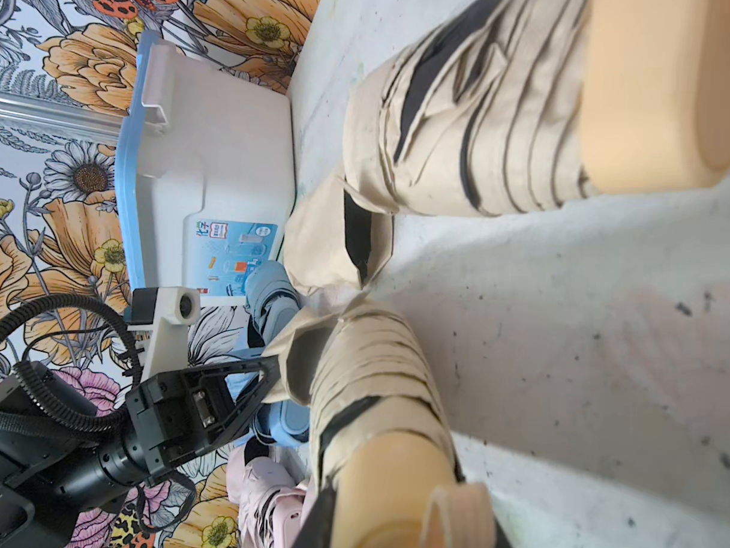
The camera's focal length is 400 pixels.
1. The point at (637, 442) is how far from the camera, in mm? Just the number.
102
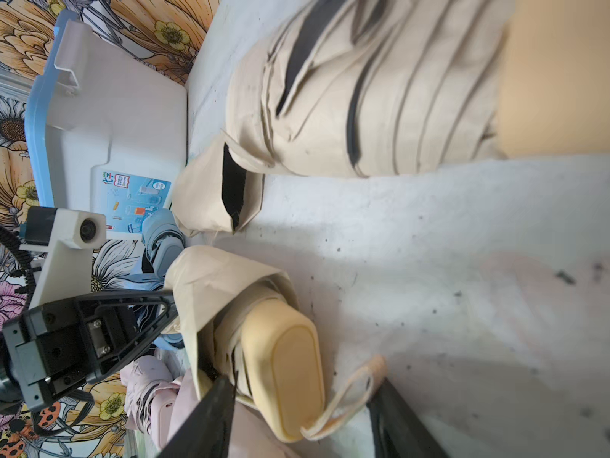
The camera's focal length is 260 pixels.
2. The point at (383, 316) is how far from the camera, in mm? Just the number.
104
